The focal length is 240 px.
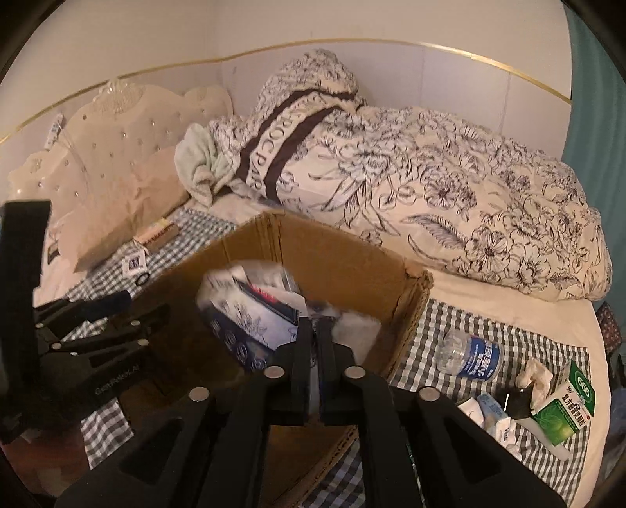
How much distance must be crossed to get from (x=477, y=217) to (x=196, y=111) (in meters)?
1.570

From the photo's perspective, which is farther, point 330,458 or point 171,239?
point 171,239

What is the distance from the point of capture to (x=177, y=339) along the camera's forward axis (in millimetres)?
250

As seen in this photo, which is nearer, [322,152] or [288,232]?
[288,232]

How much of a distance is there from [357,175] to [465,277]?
303mm

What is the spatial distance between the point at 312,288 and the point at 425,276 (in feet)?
0.590

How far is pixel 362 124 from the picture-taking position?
516mm

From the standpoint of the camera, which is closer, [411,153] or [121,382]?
[121,382]

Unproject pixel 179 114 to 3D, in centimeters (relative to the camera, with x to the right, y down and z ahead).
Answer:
(-79.7, -88.9, 108.2)

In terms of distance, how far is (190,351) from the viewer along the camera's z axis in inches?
10.51

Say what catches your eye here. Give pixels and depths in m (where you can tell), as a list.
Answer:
- water bottle [470,356]
- green carton [567,403]
- open cardboard box [344,254]: 0.284 m
- floral duvet [450,203]: 0.393 m

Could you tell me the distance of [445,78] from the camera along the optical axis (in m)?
0.701

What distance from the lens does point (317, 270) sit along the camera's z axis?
329 mm

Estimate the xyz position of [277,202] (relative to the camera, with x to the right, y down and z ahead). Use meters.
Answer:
(-0.081, -0.137, 0.537)

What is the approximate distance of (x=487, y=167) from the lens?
0.469m

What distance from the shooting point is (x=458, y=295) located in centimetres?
39.3

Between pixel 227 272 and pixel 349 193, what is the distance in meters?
0.348

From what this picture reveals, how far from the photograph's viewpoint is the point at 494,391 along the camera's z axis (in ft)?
0.796
